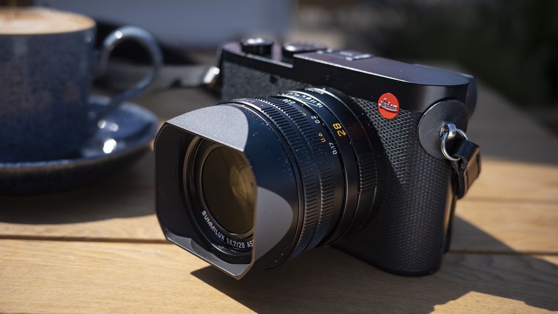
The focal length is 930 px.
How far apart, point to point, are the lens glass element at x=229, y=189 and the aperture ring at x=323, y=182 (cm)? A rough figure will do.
4
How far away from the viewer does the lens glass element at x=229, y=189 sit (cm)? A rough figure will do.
35
